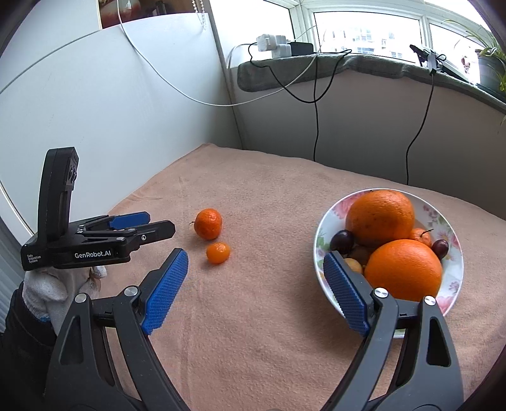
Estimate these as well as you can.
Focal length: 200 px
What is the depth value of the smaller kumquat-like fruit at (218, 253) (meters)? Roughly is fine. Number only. 0.21
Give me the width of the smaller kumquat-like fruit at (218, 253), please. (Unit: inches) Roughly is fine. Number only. 1
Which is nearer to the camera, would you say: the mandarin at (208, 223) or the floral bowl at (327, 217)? floral bowl
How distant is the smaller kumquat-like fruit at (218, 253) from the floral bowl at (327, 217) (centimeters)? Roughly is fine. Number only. 13
